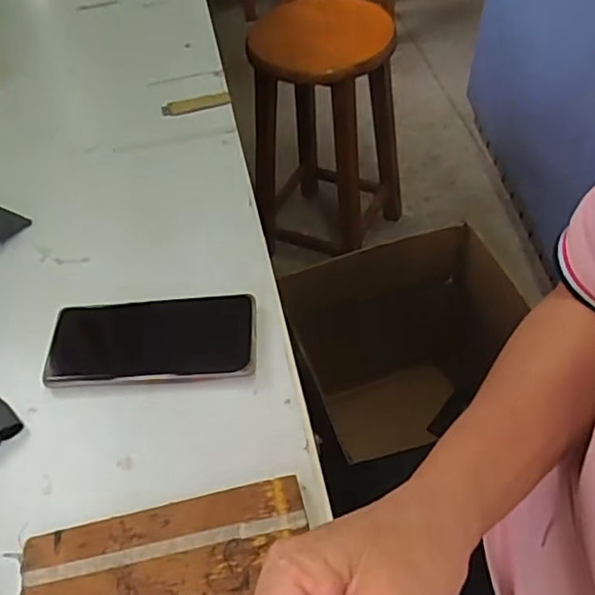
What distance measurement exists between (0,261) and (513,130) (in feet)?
5.03

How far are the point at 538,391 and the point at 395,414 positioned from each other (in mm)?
1034

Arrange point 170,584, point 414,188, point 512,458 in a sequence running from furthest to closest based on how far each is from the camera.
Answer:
point 414,188 > point 170,584 > point 512,458

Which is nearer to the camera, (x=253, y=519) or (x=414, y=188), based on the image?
(x=253, y=519)

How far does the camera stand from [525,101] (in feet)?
5.62

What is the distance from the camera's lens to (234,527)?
389 mm

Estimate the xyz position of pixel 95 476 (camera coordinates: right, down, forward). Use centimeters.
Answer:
(-14.1, 12.5, 42.9)

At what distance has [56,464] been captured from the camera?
434 millimetres

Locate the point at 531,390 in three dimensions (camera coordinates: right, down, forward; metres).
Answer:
(0.116, 0.046, 0.313)

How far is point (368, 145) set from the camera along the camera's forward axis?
176.0 centimetres

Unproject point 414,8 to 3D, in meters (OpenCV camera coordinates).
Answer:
(0.402, -0.995, 2.195)

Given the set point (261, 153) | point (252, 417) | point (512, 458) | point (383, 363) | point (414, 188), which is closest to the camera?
point (512, 458)

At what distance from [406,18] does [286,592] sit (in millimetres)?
2246

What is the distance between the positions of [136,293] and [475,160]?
56.78 inches

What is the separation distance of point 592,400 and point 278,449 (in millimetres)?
207

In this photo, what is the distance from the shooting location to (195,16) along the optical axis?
2.865 ft

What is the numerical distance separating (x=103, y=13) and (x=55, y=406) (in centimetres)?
62.9

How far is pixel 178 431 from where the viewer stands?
450 millimetres

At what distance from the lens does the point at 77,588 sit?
37.1cm

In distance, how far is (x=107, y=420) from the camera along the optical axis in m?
0.46

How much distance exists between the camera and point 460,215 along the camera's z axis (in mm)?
1666

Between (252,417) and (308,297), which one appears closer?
(252,417)

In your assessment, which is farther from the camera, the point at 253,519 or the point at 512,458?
the point at 253,519
